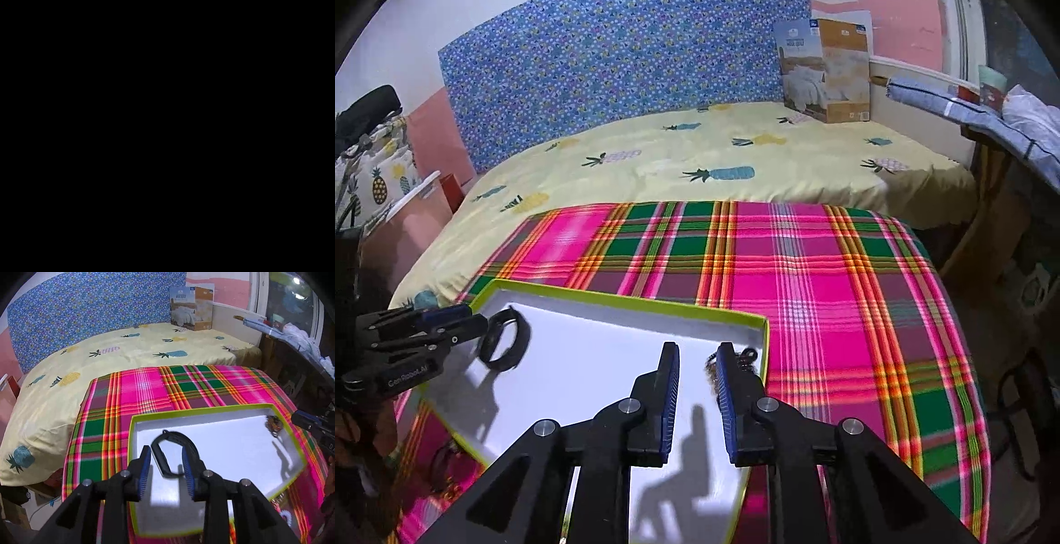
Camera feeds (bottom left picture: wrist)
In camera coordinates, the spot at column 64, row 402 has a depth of 33.8 centimeters.
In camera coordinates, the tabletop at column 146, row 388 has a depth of 26.5 centimeters.
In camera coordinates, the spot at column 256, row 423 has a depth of 20.4 centimeters.
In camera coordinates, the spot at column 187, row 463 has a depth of 9.5 centimeters.
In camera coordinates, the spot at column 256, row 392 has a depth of 27.8 centimeters.
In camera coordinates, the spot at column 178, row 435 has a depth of 16.9 centimeters.
